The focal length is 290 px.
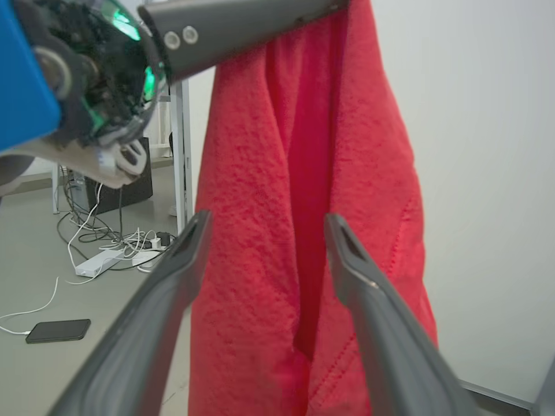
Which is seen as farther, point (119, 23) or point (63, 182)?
point (63, 182)

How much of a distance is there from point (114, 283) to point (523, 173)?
1.29 metres

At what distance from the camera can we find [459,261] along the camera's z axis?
1.964 feet

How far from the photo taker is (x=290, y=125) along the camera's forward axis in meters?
0.11

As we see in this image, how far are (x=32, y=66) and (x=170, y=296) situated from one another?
5.8cm

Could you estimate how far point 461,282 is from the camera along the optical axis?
0.61 meters

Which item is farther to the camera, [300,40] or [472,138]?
[472,138]

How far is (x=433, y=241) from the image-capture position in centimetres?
61.1

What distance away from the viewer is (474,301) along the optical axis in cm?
60.4

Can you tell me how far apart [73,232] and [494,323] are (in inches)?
71.94

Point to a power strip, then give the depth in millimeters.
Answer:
(104, 263), 1182 millimeters

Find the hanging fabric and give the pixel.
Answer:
(308, 144)

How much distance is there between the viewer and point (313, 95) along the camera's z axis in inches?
4.46

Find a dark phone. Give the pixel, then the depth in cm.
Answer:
[58, 331], 83.2 cm

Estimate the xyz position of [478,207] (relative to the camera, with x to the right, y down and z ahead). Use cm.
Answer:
(39.5, -0.2, 55.9)

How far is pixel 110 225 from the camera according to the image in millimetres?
1667

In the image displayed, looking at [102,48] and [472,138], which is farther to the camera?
[472,138]

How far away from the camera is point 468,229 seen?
1.892 ft

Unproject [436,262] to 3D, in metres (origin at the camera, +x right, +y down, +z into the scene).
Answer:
(0.345, 0.119, 0.620)

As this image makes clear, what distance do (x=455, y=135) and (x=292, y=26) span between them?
1.862 feet
